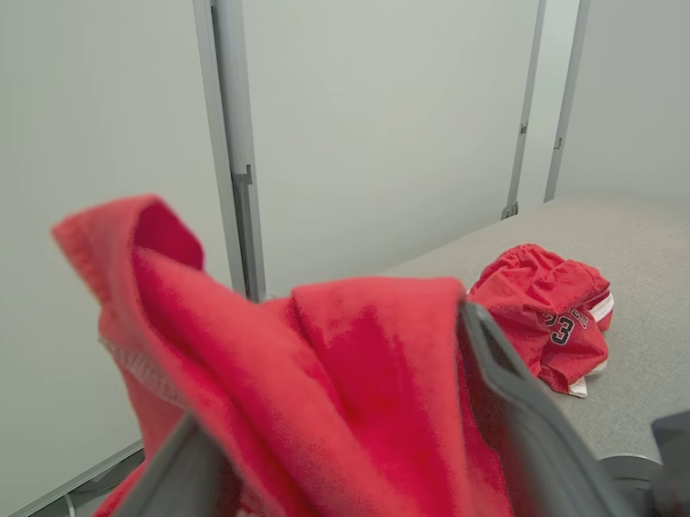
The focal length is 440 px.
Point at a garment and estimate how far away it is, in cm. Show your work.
Position in the image: (544, 293)
Edge pixels: (499, 256), (604, 361)
Apparent size = sqrt((604 - 499)^2 + (361 - 256)^2) = 148 px
True size: about 15.5 cm
Distance from the camera = focal length * true size / apparent size = 440 * 15.5 / 148 = 46.1 cm
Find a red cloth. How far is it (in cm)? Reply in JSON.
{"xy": [301, 427], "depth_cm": 7.1}
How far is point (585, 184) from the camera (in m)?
1.473
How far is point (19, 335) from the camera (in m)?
0.566
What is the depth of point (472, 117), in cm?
124.3
